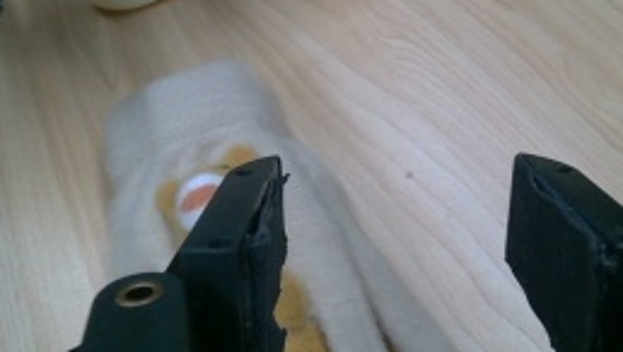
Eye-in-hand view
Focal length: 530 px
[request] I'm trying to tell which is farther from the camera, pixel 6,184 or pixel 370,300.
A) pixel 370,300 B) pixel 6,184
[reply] B) pixel 6,184
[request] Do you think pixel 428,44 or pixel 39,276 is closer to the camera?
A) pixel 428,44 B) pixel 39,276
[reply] B) pixel 39,276
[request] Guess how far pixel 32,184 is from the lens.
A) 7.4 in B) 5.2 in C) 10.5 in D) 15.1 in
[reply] C) 10.5 in
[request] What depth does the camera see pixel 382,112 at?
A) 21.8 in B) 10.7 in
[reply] B) 10.7 in
